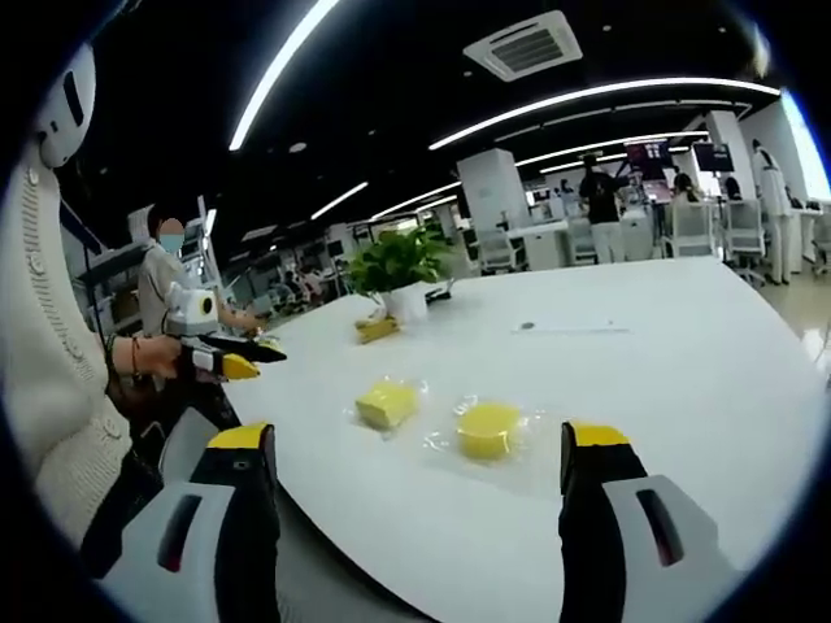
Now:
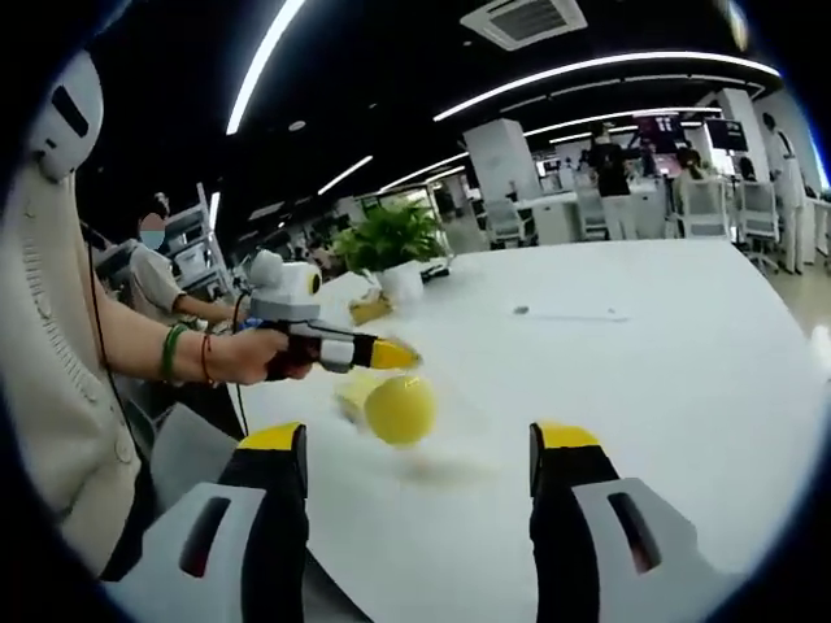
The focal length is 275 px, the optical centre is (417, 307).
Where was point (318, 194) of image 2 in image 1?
[311, 218]
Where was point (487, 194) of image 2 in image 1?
[478, 223]
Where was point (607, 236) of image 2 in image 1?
[596, 263]
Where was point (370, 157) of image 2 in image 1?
[366, 183]
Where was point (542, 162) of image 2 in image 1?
[531, 192]
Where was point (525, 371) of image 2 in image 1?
[538, 377]
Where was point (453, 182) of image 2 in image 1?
[444, 211]
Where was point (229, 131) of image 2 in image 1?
[232, 147]
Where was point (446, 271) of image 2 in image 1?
[447, 294]
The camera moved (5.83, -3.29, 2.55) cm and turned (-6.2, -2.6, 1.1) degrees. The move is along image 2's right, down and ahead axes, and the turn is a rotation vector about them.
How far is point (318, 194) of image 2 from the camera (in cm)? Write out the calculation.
Match in image 1: (311, 218)
Lens distortion: too large to triangulate
Depth ≈ 514.0 cm
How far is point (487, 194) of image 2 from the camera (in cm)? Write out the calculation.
Match in image 1: (478, 223)
Lens distortion: too large to triangulate
Depth ≈ 493.7 cm
